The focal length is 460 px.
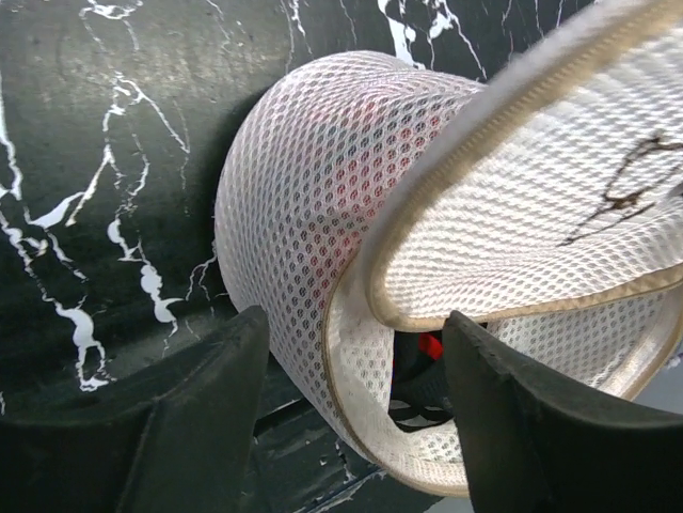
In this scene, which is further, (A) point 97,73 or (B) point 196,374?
(A) point 97,73

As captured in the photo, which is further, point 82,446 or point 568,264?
point 568,264

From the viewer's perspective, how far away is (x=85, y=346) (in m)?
0.204

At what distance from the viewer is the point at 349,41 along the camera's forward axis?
0.243 meters

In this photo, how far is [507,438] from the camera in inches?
3.11

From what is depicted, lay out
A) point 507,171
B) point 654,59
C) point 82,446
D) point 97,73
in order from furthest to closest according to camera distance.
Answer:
point 97,73
point 507,171
point 654,59
point 82,446

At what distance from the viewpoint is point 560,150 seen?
103 millimetres

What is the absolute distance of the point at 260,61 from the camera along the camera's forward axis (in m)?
0.222

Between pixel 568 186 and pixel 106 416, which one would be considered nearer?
pixel 106 416

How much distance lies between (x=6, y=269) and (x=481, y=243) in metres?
0.181

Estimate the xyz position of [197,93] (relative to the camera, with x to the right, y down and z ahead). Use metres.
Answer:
(-0.064, -0.073, 0.210)

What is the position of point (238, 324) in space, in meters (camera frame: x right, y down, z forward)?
(-0.028, 0.018, 0.126)

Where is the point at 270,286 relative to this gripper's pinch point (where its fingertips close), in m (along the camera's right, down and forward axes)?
(-0.029, -0.008, 0.014)

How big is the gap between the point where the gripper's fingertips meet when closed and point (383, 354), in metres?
0.016

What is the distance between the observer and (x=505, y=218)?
12.3cm

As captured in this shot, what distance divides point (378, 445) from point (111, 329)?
131 mm

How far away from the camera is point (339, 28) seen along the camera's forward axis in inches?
9.41

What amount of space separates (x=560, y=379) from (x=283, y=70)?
195mm

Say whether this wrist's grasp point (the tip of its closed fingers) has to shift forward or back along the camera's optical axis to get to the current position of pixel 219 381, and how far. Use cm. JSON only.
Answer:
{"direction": "back", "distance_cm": 5.4}

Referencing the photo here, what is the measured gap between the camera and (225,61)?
214 mm

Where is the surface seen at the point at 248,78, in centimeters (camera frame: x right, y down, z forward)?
(-4.4, -8.4, 22.0)

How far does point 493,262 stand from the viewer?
0.480 feet

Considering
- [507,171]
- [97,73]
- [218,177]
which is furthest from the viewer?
[218,177]

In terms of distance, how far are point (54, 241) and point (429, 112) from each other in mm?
158

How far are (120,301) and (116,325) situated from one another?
0.035ft

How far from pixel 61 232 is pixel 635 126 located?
0.204m

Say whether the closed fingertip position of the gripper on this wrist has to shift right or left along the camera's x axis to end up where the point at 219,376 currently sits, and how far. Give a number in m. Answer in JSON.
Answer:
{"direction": "left", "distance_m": 0.029}
